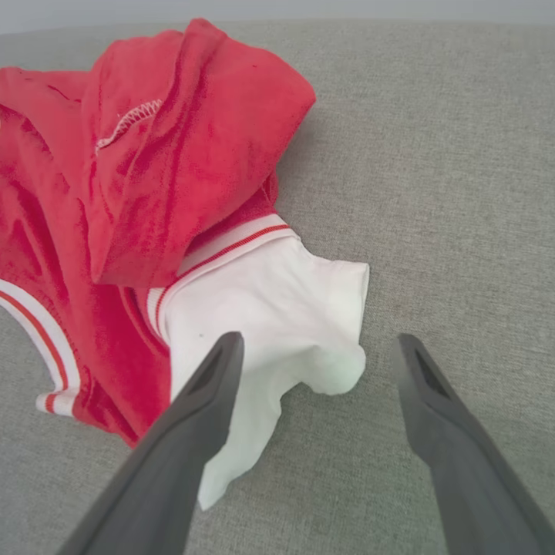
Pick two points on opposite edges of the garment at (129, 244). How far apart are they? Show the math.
Real size ≈ 20.2 cm
Edges: (28, 333), (310, 88)
Size in the image = √((310 − 28)² + (333 − 88)²) = 374 px
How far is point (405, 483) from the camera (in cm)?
15.4
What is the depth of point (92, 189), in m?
0.171
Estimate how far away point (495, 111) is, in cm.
22.5
